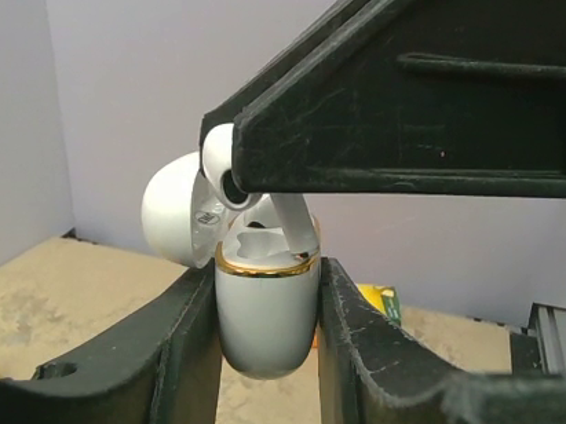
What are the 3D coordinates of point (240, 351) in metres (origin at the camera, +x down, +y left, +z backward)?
(0.029, 0.009, -0.113)

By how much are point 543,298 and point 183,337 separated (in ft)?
2.336

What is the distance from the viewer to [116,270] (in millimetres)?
783

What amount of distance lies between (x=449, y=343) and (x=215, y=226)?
587 millimetres

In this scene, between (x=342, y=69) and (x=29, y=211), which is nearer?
(x=342, y=69)

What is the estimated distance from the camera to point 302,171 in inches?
3.73

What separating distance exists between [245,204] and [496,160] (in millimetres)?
51

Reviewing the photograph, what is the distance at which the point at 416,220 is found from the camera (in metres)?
0.715

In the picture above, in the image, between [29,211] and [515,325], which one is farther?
[29,211]

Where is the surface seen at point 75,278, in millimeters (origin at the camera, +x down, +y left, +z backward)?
(92, 290, -762)

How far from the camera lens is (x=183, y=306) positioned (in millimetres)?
105

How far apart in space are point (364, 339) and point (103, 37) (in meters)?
0.787

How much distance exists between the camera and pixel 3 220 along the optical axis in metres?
0.784

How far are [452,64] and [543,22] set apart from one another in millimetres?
24

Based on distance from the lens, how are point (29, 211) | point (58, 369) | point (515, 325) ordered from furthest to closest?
point (29, 211) → point (515, 325) → point (58, 369)

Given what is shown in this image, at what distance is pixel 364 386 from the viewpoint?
6.9 centimetres

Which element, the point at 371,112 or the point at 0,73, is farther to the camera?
the point at 0,73

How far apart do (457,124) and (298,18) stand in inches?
23.81

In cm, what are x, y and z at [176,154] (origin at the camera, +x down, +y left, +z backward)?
(-8.6, 15.8, -80.6)

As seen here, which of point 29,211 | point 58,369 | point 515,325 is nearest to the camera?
point 58,369

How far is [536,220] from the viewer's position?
662mm

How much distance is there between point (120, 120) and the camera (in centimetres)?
82.0

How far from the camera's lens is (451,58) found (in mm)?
100
